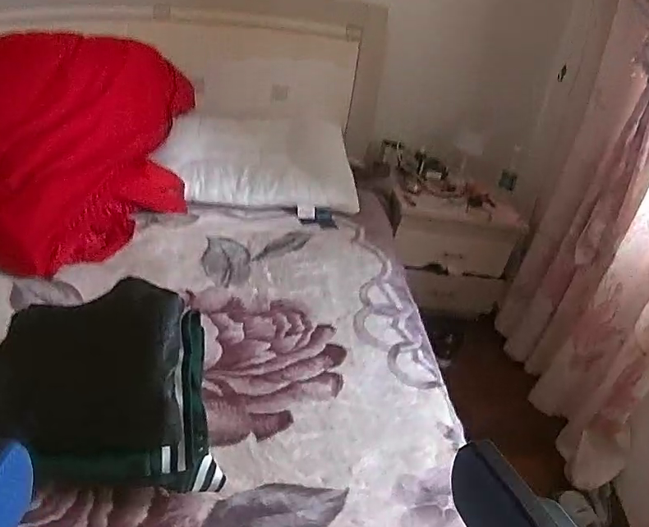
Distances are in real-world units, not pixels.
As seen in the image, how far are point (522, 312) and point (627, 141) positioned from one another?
872 mm

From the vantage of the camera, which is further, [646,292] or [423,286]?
[423,286]

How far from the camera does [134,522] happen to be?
66.4 cm

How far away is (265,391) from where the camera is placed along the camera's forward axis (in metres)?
0.985

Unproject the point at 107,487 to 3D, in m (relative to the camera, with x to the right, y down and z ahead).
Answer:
(-0.334, 0.355, 0.692)

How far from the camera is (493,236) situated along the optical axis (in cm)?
190.7

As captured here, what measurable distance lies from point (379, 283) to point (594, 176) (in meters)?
0.834

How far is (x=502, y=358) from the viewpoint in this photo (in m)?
2.049

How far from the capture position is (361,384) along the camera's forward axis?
1.070 m

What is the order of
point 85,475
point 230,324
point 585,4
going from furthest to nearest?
point 585,4, point 230,324, point 85,475

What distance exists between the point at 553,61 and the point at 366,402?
160.1 cm

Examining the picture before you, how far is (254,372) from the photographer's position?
1.022 m

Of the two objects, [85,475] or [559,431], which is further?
[559,431]

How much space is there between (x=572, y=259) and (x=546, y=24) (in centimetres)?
92.0

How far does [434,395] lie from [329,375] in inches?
9.82

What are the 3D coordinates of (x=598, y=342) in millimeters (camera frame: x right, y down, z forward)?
(966, 252, 1571)

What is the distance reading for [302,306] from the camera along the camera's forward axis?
1.246 metres

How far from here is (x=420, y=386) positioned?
1116 millimetres

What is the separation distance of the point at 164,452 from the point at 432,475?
528mm

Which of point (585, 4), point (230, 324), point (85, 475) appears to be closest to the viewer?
point (85, 475)

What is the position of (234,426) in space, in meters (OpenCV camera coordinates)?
(-0.161, 0.300, 0.889)

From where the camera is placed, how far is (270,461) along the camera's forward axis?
33.24 inches
